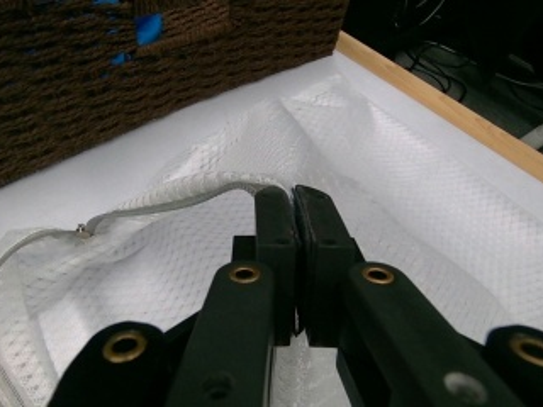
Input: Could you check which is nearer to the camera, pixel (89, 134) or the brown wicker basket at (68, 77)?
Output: brown wicker basket at (68, 77)
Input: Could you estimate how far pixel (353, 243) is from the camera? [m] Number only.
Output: 0.081
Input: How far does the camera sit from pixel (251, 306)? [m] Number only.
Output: 0.063
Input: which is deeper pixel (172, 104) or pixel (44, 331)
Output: pixel (172, 104)
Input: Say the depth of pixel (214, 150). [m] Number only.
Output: 0.295
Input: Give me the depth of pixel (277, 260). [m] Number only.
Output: 0.081
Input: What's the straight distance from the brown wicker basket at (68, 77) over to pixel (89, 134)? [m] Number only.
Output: 0.050
